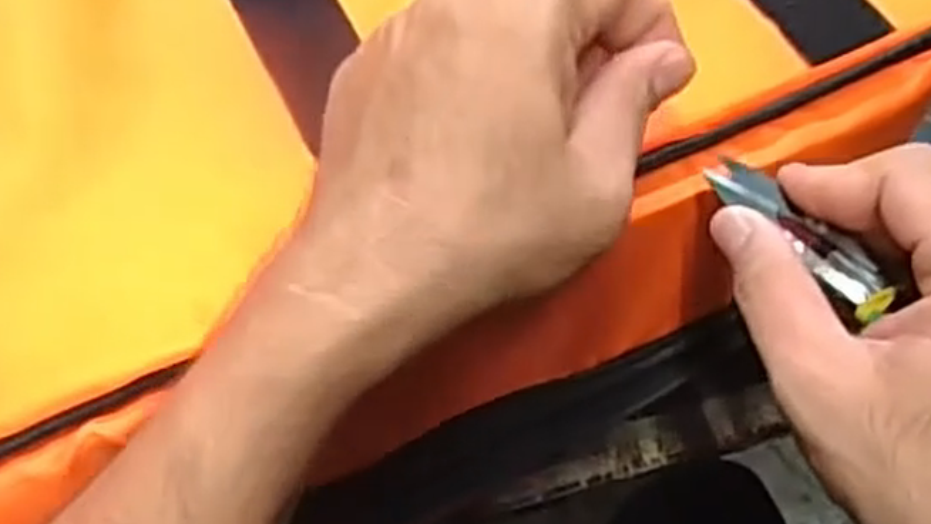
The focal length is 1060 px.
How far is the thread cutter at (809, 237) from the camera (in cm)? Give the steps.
Edge pixels: (723, 161), (888, 313)
Physical size parallel to the image plane ≈ 7.0 cm
Size in pixels = √((888 − 723)² + (313 − 161)²) = 224 px
Depth = focal length × physical size / size in pixels = 1060 × 7.0 / 224 = 33.1 cm
